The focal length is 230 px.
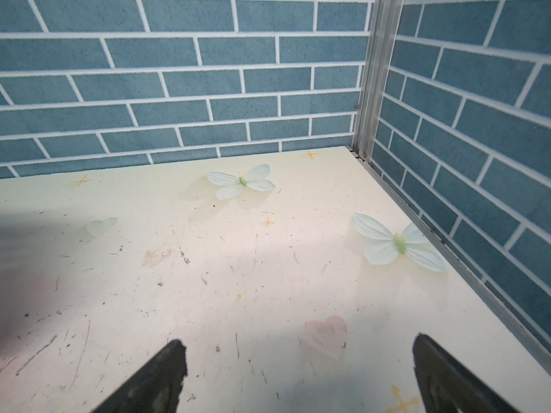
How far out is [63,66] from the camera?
0.375 m

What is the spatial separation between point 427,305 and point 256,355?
15.8 centimetres

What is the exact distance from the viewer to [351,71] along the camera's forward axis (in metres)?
0.438

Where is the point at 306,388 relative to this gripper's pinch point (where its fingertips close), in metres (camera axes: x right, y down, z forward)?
(0.016, 0.069, 0.070)

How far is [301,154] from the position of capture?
44.2 centimetres

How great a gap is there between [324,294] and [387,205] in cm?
16.8

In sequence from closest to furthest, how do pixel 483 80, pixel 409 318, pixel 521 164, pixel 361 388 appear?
pixel 361 388, pixel 409 318, pixel 521 164, pixel 483 80

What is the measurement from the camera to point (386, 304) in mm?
205

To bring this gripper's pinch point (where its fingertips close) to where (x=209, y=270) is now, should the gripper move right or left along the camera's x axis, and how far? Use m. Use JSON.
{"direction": "left", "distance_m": 0.074}

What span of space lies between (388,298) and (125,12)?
47.6 cm

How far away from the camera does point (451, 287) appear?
0.698 feet

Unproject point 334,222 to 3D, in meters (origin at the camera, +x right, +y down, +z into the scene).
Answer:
(0.077, 0.020, 0.292)

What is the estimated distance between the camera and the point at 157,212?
0.328 metres

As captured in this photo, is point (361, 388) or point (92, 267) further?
point (92, 267)

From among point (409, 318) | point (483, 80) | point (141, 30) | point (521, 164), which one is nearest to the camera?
point (409, 318)

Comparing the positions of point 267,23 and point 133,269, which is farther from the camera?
point 267,23

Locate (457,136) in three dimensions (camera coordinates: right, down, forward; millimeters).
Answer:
(234, -85, 283)

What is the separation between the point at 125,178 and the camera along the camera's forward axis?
40.2cm

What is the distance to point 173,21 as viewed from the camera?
1.187ft

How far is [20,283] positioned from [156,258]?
124mm

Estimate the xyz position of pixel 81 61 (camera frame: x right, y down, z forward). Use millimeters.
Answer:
(-282, -199, 374)

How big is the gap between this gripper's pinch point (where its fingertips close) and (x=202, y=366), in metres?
0.123

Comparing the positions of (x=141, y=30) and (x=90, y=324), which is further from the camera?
(x=141, y=30)

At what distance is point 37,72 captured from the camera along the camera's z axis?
0.374 meters

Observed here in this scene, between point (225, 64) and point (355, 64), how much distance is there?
23.6cm

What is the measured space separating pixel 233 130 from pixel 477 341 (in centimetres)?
45.1

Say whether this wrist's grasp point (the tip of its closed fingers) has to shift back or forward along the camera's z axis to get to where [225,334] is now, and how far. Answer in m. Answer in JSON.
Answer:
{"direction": "forward", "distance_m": 0.104}
